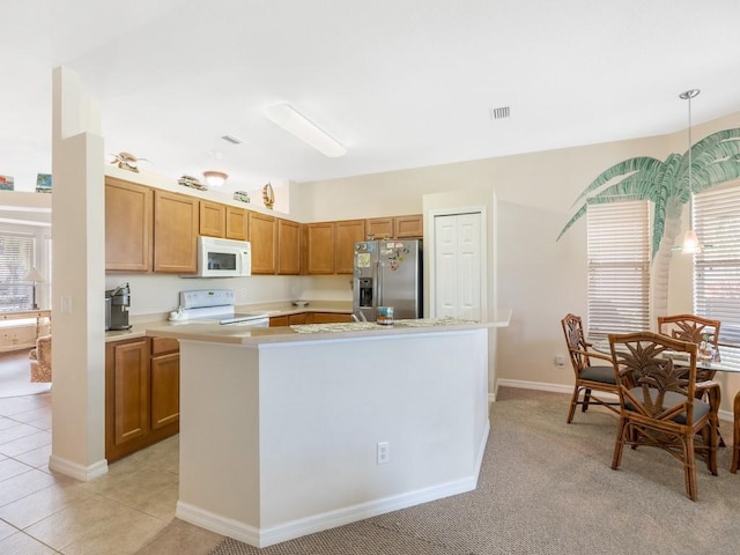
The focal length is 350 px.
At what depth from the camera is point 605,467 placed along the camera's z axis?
8.46 ft

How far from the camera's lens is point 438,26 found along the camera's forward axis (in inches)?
87.0

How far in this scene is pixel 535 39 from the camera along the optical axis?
2332 millimetres

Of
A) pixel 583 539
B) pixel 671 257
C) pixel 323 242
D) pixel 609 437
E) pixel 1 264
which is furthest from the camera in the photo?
pixel 1 264

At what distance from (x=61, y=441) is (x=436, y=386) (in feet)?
8.99

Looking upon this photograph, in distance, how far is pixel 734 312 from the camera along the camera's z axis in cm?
341

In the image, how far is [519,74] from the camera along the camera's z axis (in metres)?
2.74

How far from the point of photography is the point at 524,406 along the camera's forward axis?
383cm

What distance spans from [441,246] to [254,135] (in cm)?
249

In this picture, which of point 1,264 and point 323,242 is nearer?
point 323,242

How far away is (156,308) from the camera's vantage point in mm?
3607

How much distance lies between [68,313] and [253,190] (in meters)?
4.08

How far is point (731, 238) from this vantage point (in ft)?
11.3

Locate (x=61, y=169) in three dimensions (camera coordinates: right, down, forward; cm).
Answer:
(-227, -80, 258)

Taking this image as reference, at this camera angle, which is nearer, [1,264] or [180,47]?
[180,47]

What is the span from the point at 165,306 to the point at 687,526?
444 centimetres

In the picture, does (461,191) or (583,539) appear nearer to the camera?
(583,539)

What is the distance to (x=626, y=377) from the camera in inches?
115

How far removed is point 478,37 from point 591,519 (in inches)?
120

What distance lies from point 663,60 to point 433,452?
324cm

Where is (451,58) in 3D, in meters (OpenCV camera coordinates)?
(0.59, -1.59, 2.54)

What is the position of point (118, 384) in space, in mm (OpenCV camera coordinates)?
(-1908, 811, 2658)

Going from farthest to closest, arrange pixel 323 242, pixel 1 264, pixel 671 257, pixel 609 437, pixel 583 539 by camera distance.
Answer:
pixel 1 264
pixel 323 242
pixel 671 257
pixel 609 437
pixel 583 539
